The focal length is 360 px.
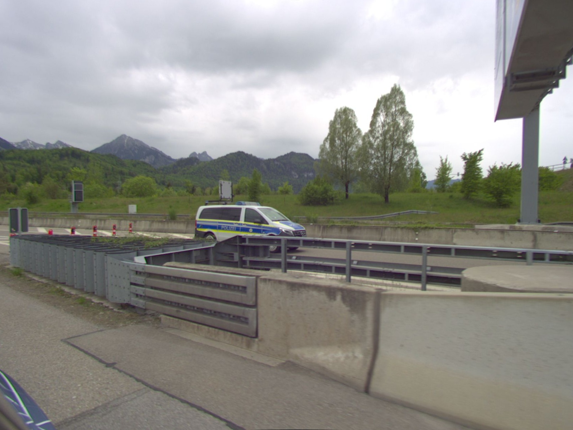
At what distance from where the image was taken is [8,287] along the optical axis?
8226 millimetres

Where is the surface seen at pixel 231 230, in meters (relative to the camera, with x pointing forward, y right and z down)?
(17.32, -2.63, 0.74)

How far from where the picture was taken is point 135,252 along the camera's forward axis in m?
6.58

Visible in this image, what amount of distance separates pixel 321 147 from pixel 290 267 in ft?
156

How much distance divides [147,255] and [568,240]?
1728 centimetres

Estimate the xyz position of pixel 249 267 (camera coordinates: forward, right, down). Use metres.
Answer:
(7.47, -0.77, 1.06)

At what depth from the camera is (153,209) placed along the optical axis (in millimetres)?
59477

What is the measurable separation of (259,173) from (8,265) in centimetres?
4182

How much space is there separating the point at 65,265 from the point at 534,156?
62.1 ft

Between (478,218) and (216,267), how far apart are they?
32422 mm

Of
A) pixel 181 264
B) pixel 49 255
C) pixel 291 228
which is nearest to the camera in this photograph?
pixel 181 264

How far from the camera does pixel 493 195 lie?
43.6 m

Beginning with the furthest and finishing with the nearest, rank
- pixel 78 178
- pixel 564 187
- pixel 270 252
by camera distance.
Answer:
pixel 78 178 > pixel 564 187 > pixel 270 252

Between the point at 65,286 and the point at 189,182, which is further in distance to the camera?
the point at 189,182

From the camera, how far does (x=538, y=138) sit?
644 inches

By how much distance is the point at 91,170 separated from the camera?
80.1m

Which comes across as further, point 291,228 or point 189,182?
point 189,182

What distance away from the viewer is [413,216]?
128 ft

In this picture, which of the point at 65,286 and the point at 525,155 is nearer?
the point at 65,286

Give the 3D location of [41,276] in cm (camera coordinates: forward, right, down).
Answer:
(888, -595, 144)

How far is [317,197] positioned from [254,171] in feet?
34.1

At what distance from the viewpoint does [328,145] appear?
51.5m

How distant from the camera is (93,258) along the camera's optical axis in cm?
656
